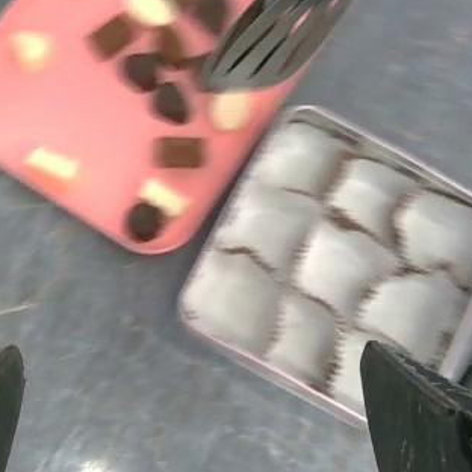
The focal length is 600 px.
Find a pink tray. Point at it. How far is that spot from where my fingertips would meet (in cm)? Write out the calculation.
Where the fingertips would meet: pixel (191, 356), depth ~ 14.9 cm
Pink tray: pixel (73, 109), depth ~ 46.5 cm
Forward = object depth - fingertip depth = 46.5 - 14.9 = 31.6 cm
Right of the fingertips ~ -9.6 cm
Down from the fingertips ~ -15.4 cm
Straight-line distance = sqrt(forward**2 + right**2 + down**2) = sqrt(31.6**2 + (-9.6)**2 + (-15.4)**2) = 36.4 cm
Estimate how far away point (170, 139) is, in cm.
45.1
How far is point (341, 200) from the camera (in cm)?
44.2
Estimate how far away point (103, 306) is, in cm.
44.4
